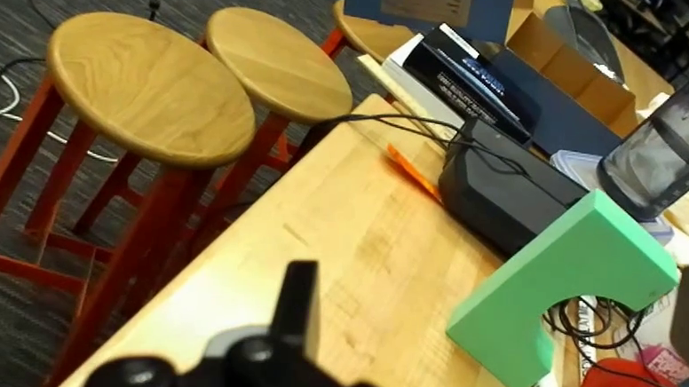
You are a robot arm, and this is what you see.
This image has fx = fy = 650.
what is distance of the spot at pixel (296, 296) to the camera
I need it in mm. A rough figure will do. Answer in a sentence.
The distance from the camera to the spot at pixel (296, 296) is 135 mm.
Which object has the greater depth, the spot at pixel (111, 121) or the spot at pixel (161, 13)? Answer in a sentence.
Ranking the spot at pixel (111, 121) and the spot at pixel (161, 13) by depth, the farther comes out as the spot at pixel (161, 13).
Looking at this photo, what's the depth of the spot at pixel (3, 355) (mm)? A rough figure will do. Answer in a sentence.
The range from the camera to the spot at pixel (3, 355) is 1350 mm.
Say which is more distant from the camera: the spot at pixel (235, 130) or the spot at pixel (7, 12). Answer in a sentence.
Comparing the spot at pixel (7, 12) and the spot at pixel (235, 130), the more distant object is the spot at pixel (7, 12).
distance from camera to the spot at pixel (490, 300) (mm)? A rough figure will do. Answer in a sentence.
The spot at pixel (490, 300) appears at a camera distance of 472 mm.
